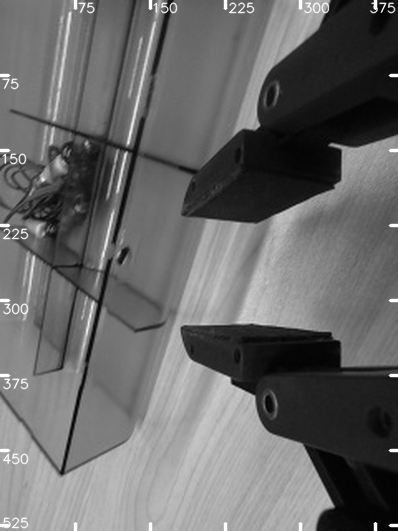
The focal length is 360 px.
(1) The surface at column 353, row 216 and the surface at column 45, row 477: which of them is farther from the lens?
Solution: The surface at column 45, row 477.
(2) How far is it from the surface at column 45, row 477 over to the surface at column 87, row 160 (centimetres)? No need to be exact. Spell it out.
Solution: Twenty-one centimetres.
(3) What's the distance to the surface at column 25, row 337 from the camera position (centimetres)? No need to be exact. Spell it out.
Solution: Twenty-one centimetres.
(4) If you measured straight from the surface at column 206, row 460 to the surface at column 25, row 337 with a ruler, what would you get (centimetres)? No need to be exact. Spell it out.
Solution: Thirteen centimetres.
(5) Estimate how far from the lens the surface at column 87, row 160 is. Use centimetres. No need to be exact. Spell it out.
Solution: Eighteen centimetres.
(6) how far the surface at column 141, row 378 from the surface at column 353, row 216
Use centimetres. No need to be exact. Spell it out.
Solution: Eleven centimetres.
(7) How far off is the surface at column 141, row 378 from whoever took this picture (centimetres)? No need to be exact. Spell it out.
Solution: Fifteen centimetres.
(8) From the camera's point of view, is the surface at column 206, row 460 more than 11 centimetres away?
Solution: Yes.
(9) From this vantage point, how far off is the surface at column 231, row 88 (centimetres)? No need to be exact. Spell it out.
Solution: Thirteen centimetres.
